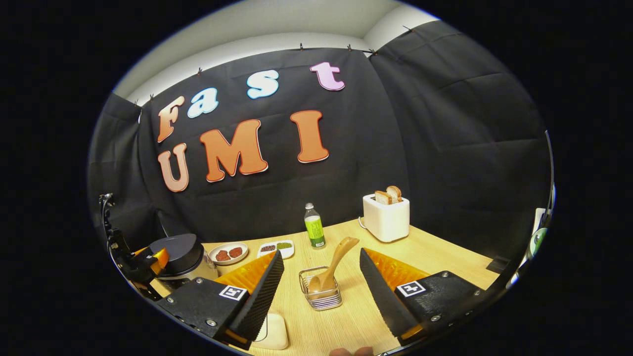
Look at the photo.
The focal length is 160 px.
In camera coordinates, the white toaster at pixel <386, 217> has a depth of 46 centimeters.
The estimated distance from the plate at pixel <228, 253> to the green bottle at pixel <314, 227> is 43 centimeters.
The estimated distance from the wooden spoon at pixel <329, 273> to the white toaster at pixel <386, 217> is 28 centimeters.
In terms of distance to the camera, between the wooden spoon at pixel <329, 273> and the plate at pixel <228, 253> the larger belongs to the plate.
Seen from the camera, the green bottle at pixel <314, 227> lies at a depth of 55 centimeters.
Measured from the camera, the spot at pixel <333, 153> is 81 centimeters away.
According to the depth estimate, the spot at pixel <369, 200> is 58 centimeters from the camera.
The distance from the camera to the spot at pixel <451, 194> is 59 centimeters.
